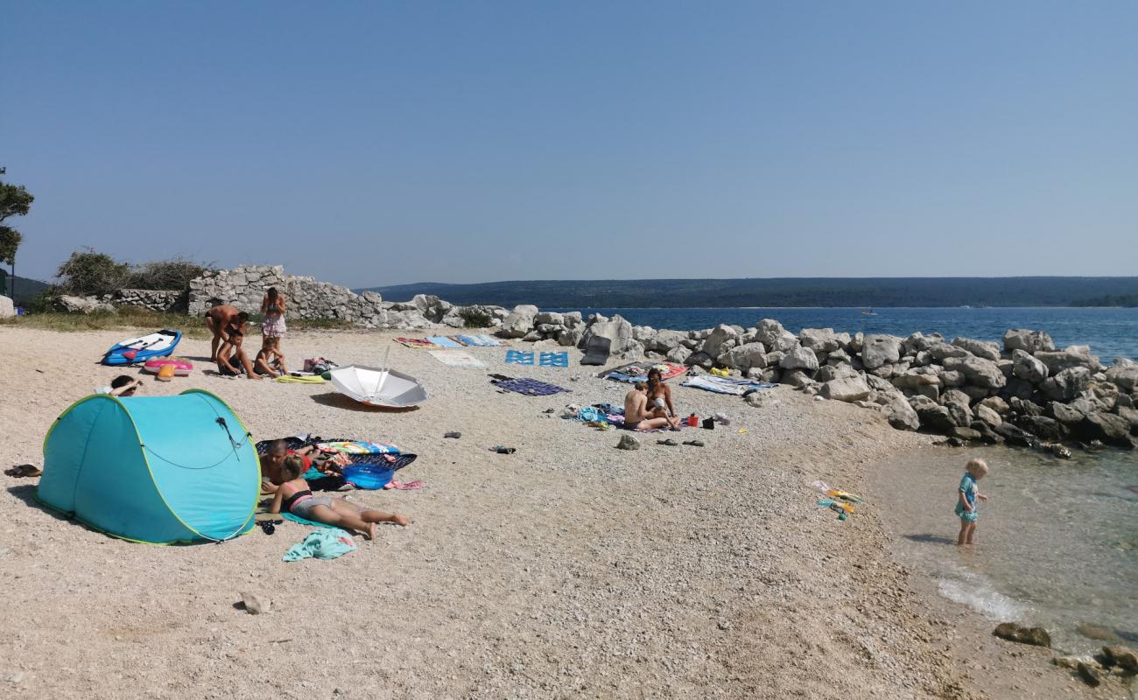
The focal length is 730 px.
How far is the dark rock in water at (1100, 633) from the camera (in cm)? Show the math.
Opposite edges: (1075, 629), (1119, 638)
Real span ≈ 39.5 cm
Span in pixels = √((1119 − 1075)² + (638 − 629)²) = 45 px
Depth = focal length × real span ÷ span in pixels = 730 × 39.5 ÷ 45 = 640.8 cm
